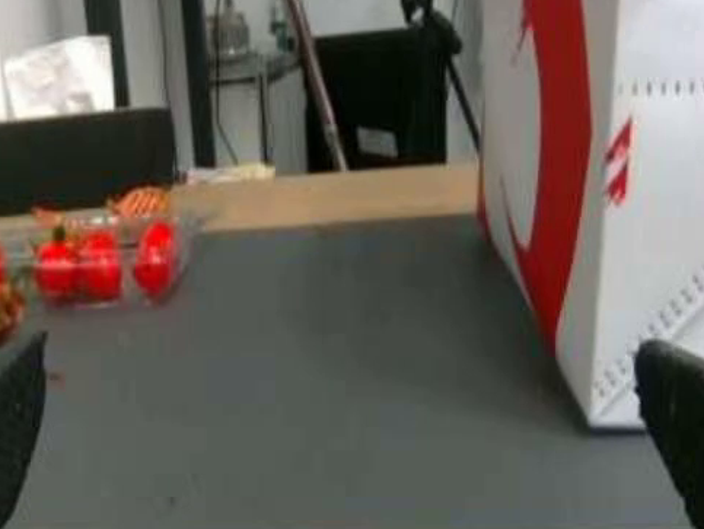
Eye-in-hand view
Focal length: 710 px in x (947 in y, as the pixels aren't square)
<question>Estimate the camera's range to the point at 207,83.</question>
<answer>About 61.2 in.</answer>
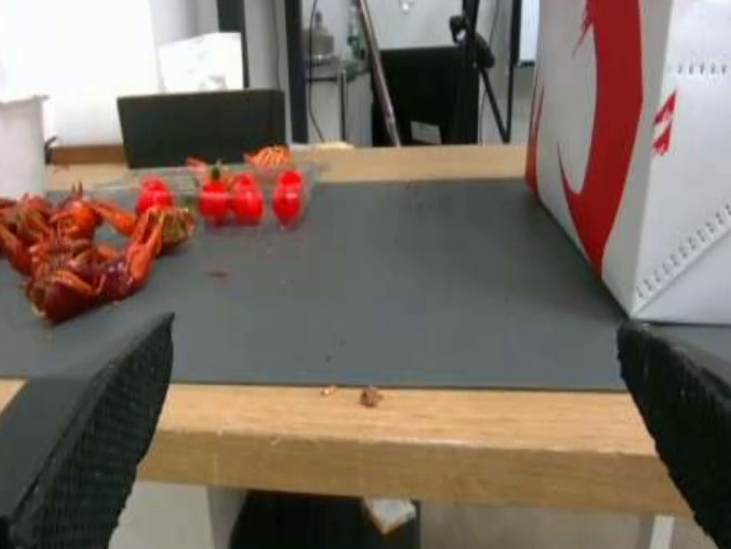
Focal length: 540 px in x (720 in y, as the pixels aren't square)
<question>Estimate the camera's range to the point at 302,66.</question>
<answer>About 61.0 in.</answer>
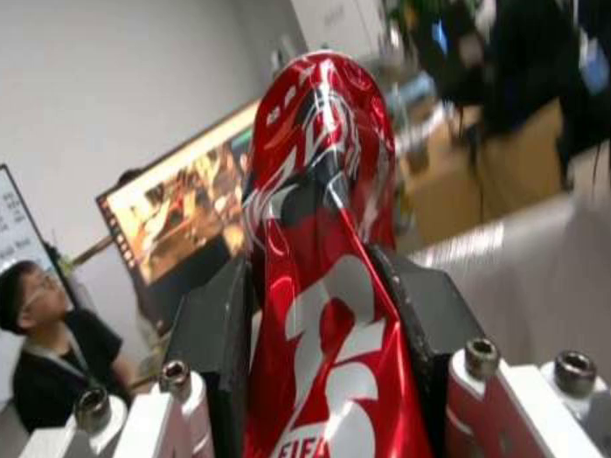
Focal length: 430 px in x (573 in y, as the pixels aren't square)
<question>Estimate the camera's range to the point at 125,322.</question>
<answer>About 113.9 in.</answer>
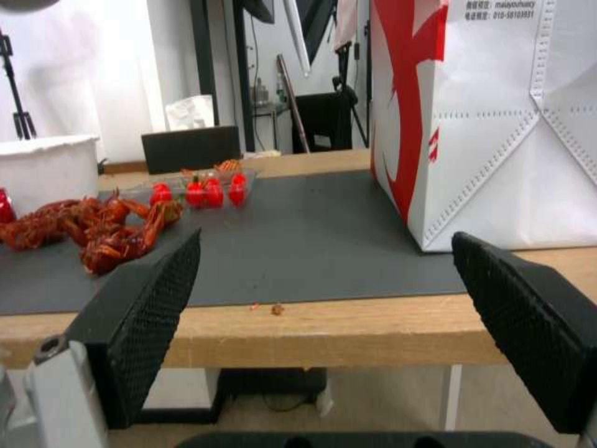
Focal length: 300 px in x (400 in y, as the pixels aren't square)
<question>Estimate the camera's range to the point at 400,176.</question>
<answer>About 13.8 in.</answer>
